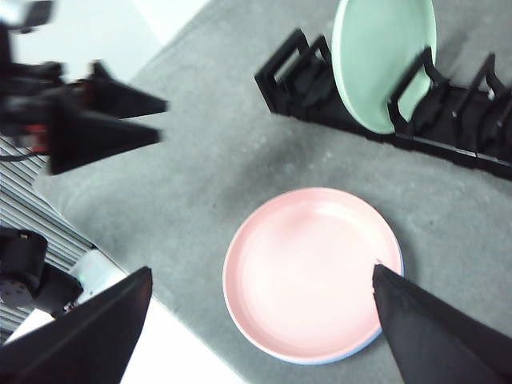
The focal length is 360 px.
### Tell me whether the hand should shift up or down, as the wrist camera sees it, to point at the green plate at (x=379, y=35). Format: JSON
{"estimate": "up"}

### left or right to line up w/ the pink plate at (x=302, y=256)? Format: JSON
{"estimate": "right"}

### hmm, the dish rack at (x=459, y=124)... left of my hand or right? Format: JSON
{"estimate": "right"}

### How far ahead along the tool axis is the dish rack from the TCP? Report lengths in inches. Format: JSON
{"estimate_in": 11.9}

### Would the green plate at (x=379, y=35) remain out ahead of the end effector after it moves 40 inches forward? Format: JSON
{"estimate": false}

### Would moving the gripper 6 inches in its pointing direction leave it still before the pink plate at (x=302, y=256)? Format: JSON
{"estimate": true}

